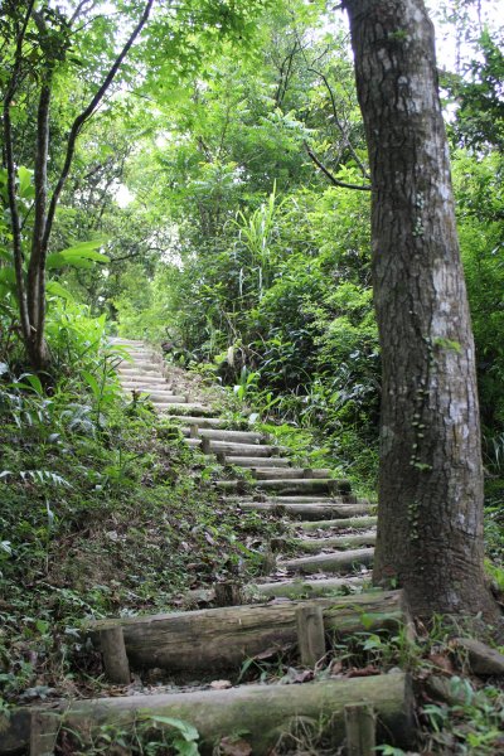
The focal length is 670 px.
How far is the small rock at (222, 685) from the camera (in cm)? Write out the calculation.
Opposite edges: (209, 685), (231, 684)
True size ≈ 9.5 cm
Size in the image = √((231 − 209)² + (685 − 684)²) = 22 px
Distance = focal length × true size ÷ size in the image = 670 × 9.5 ÷ 22 = 289.3 cm
